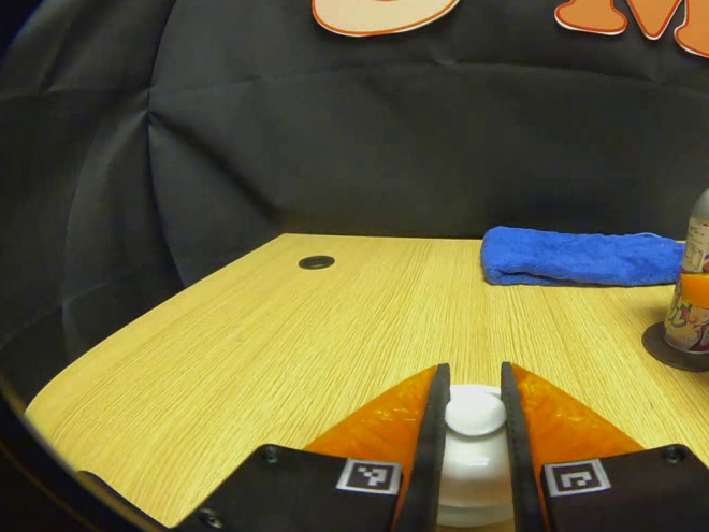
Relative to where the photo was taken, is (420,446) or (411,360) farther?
(411,360)

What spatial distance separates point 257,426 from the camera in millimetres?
223

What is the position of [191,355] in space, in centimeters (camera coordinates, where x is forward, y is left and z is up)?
(30.5, 16.8, -10.0)

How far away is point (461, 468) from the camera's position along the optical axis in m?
0.089

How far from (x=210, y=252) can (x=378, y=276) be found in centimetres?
40.3

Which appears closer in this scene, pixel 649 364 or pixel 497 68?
pixel 649 364

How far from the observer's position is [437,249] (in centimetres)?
55.0

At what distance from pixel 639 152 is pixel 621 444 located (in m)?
0.539

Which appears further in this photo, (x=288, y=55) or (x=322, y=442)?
(x=288, y=55)

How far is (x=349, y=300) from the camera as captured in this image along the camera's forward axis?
41.7cm

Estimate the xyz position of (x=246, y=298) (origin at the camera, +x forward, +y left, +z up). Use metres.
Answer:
(0.435, 0.143, -0.049)

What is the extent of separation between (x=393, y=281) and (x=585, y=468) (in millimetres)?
402

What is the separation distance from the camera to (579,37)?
313mm

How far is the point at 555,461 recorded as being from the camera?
2.76 inches

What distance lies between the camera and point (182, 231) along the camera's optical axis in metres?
0.664

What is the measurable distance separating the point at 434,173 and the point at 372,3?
1.172ft

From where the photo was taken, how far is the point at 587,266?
36.0 centimetres
